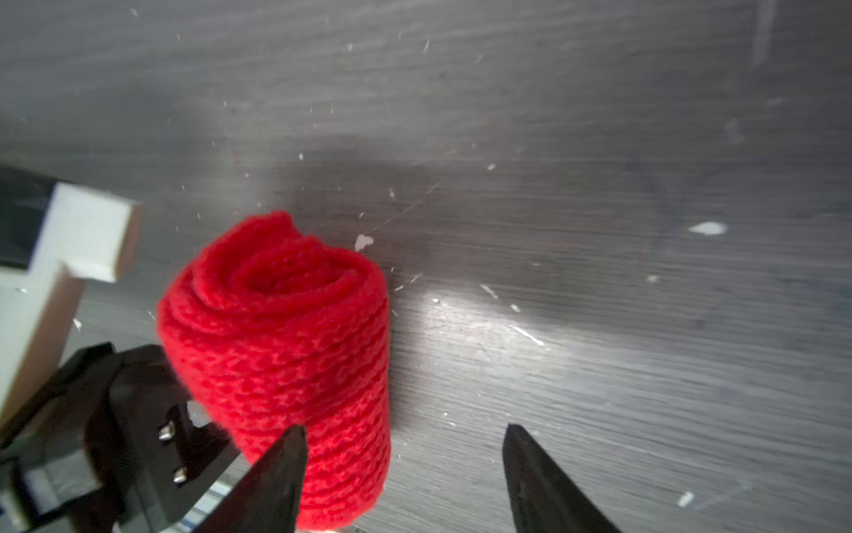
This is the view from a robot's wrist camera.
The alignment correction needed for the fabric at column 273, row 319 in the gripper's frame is 5 cm to the left and 3 cm up.
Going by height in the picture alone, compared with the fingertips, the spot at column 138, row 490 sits lower.
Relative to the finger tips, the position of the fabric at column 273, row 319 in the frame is higher.
